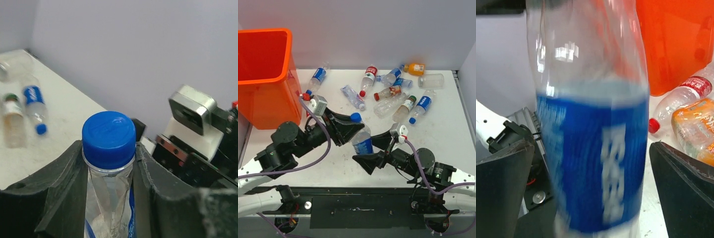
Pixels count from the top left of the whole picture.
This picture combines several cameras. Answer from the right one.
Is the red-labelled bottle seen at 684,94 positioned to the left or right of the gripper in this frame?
Right, no doubt.
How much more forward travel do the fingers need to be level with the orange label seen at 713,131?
15.0 cm or so.
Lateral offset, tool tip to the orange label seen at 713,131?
It's 21.9 cm right.
